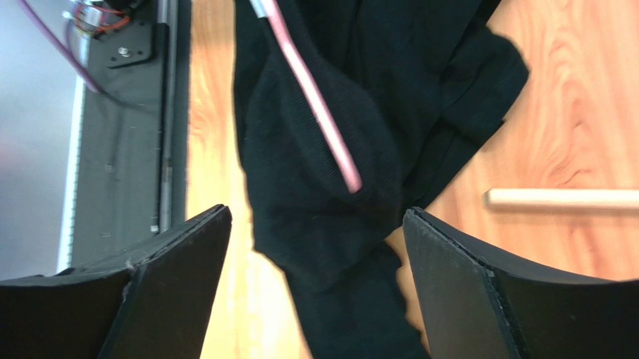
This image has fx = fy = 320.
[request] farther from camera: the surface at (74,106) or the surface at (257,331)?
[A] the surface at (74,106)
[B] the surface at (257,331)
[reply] [A] the surface at (74,106)
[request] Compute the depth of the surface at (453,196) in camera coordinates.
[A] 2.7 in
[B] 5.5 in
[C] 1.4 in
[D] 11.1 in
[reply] [D] 11.1 in
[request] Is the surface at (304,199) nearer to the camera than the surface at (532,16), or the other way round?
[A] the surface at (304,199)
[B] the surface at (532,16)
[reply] [A] the surface at (304,199)
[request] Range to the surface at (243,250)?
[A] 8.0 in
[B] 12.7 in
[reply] [B] 12.7 in
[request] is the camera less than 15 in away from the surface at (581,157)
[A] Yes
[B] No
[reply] [A] Yes
